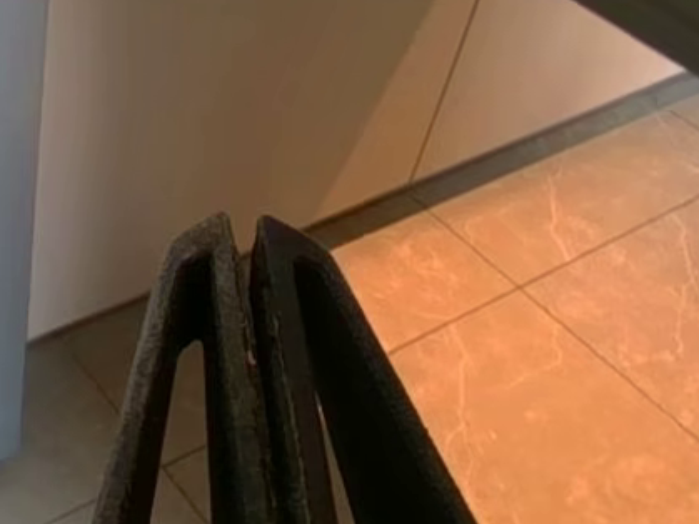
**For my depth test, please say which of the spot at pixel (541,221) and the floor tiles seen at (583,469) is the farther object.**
The spot at pixel (541,221) is deeper.

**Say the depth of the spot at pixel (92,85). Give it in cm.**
The depth is 92.6 centimeters.

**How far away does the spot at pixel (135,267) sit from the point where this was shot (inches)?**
Maybe 45.0 inches.

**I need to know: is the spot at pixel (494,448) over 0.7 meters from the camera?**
Yes.

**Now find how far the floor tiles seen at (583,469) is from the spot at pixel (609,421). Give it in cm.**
Around 8.7 centimeters, point to point.

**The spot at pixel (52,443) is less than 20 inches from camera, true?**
No.

